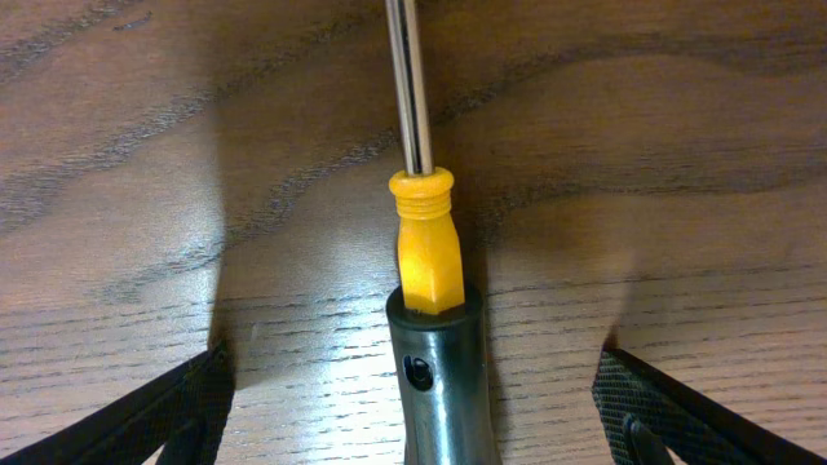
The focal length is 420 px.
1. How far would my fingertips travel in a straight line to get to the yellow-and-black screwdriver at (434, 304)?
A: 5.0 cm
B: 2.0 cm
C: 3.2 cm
C
